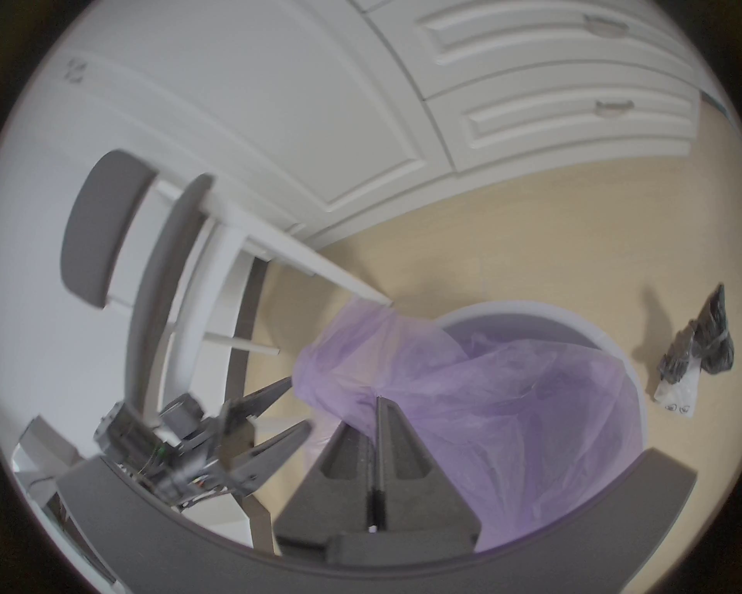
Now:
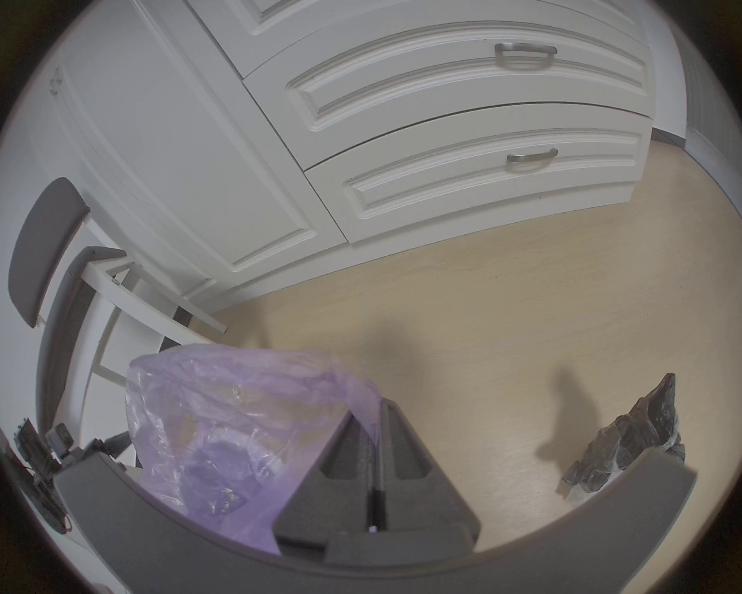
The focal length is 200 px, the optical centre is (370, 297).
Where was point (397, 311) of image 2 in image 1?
[509, 234]
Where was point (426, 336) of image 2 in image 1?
[539, 255]
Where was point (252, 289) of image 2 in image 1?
[345, 227]
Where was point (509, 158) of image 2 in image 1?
[597, 103]
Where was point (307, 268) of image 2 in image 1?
[406, 201]
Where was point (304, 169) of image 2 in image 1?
[425, 99]
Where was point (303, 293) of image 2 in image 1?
[402, 226]
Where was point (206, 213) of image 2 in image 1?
[307, 149]
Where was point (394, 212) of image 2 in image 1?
[502, 142]
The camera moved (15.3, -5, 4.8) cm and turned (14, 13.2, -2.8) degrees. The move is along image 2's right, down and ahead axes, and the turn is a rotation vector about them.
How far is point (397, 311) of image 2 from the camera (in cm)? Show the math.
Same point in image 1: (509, 234)
Lens distortion: too large to triangulate
Estimated depth ≈ 39.6 cm
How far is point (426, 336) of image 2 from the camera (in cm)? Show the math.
Same point in image 1: (539, 255)
Lens distortion: too large to triangulate
Estimated depth ≈ 34.3 cm
